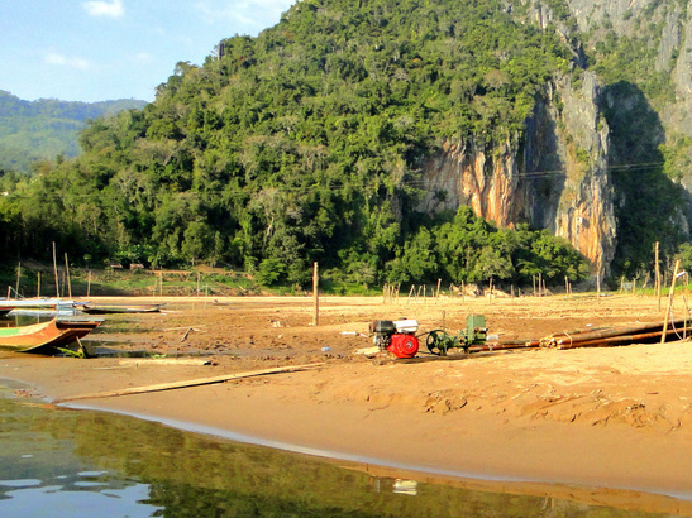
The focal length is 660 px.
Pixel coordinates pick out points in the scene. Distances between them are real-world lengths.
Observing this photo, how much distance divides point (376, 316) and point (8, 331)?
13.4 m

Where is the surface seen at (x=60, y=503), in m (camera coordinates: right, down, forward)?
(-2.58, 2.23, 6.18)

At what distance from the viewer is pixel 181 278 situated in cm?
5541

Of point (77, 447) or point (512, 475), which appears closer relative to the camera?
point (512, 475)

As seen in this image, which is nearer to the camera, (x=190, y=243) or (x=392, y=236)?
(x=190, y=243)

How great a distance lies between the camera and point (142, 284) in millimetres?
51295

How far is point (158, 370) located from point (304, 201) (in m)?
52.6

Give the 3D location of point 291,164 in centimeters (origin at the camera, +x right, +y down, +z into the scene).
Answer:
(-545, -966, 7041)

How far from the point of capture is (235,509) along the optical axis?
5.86m

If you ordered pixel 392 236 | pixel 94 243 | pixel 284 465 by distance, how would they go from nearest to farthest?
pixel 284 465 < pixel 94 243 < pixel 392 236

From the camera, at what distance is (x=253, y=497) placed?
615 cm

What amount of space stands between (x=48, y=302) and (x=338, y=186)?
150ft

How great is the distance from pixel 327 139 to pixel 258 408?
2710 inches

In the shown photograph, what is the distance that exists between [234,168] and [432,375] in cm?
6157

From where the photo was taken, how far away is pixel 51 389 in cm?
1239

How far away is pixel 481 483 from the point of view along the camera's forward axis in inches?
246

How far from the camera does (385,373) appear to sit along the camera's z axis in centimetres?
1039

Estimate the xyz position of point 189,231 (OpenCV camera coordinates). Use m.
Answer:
(-13.72, -2.31, 60.77)

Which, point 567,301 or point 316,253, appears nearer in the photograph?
point 567,301

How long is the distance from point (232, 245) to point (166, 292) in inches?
548

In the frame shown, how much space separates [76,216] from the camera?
2340 inches

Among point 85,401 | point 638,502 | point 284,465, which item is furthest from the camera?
point 85,401

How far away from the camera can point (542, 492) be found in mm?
5898
